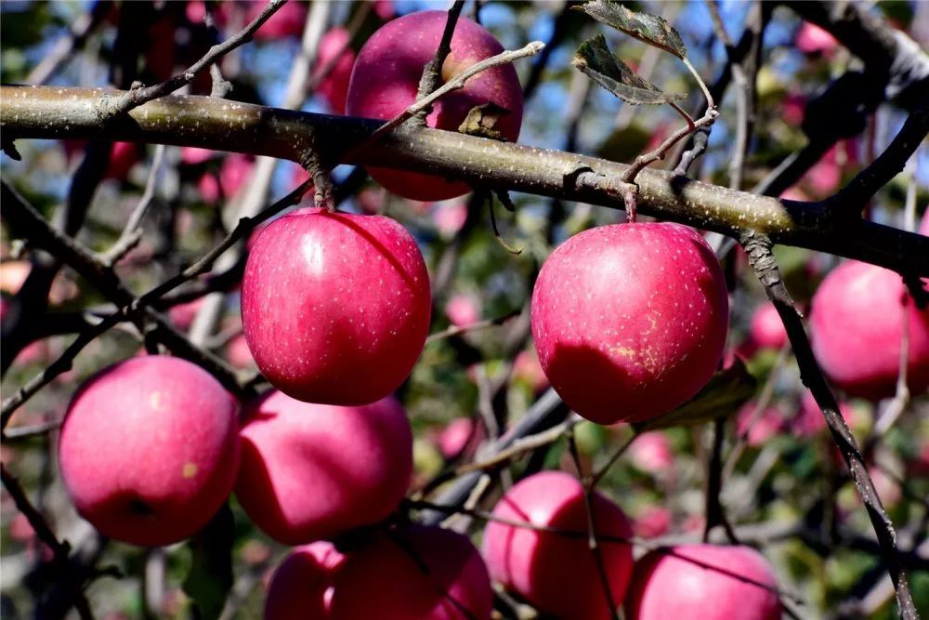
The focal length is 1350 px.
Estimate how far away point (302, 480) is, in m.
0.610
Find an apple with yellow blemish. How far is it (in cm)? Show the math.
Pixel: (150, 450)
Endpoints: (120, 539), (179, 359)
Size in pixels = √((179 − 120)² + (539 − 359)²) = 189 px
Real size ≈ 8.2 cm
Distance from the camera = focal length × real size / size in pixels = 1350 × 8.2 / 189 = 58.6 cm
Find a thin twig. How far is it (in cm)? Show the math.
Pixel: (602, 538)
Endpoints: (404, 502), (803, 602)
Size in pixels = √((803 − 404)² + (602 − 502)²) = 411 px
Real size ≈ 20.2 cm
Distance from the camera = focal length × real size / size in pixels = 1350 × 20.2 / 411 = 66.4 cm
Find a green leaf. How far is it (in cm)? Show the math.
Pixel: (709, 400)
Endpoints: (636, 431), (753, 377)
Size in pixels = √((753 − 636)² + (431 − 377)²) = 129 px
Real size ≈ 6.3 cm
Distance from the camera = focal length × real size / size in pixels = 1350 × 6.3 / 129 = 65.9 cm
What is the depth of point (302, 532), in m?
0.618
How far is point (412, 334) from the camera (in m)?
0.510
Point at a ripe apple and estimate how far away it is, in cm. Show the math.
Pixel: (629, 320)
Endpoints: (569, 405), (694, 230)
Size in pixels = √((694 − 569)² + (405 − 230)²) = 215 px
Real size ≈ 7.9 cm
Distance from the camera = focal length × real size / size in pixels = 1350 × 7.9 / 215 = 49.6 cm
